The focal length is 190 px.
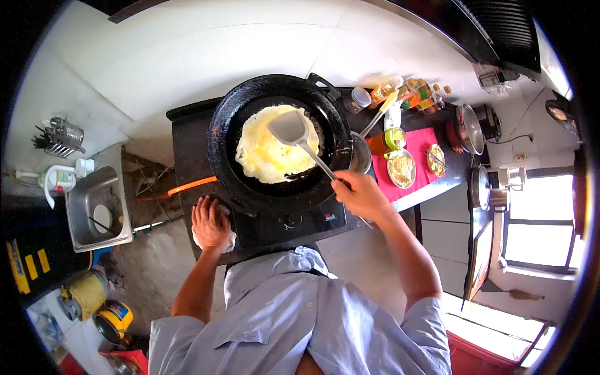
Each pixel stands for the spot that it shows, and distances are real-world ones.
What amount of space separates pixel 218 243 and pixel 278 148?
319mm

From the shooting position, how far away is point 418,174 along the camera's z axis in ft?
2.594

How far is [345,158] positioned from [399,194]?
1.361 ft

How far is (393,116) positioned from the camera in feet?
2.259

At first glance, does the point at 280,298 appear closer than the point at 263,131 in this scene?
Yes

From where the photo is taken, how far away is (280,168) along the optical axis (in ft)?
1.575

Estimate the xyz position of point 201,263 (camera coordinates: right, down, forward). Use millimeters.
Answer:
(-245, 188, 438)

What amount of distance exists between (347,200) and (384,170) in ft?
1.545

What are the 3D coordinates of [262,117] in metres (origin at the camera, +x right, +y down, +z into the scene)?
(-0.085, -0.197, 0.478)

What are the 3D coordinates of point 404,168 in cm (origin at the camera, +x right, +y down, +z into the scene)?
(46.8, -9.8, 71.9)

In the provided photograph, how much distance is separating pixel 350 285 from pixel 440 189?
86.4 centimetres

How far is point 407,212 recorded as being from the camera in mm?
1632

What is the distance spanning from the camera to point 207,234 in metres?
0.523

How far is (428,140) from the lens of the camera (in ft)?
2.662

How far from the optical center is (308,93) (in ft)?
1.592

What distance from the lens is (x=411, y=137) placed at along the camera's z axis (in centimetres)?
79.4

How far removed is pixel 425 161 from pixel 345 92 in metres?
0.524

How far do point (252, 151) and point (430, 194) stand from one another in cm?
87.8

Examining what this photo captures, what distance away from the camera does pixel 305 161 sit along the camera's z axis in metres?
0.503
